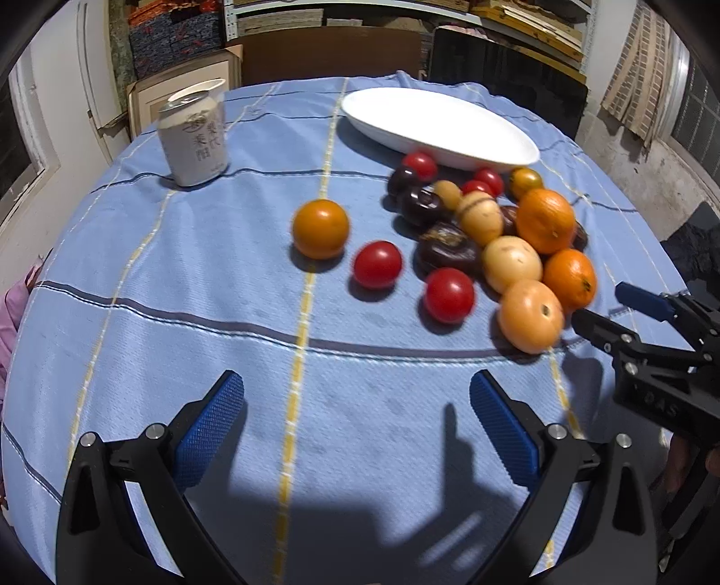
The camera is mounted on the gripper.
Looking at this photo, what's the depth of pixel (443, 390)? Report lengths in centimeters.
13.3
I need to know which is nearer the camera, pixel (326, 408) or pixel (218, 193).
pixel (326, 408)
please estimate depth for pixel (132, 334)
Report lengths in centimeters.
13.7
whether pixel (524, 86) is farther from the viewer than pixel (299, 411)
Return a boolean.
True
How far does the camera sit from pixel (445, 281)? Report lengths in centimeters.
14.2
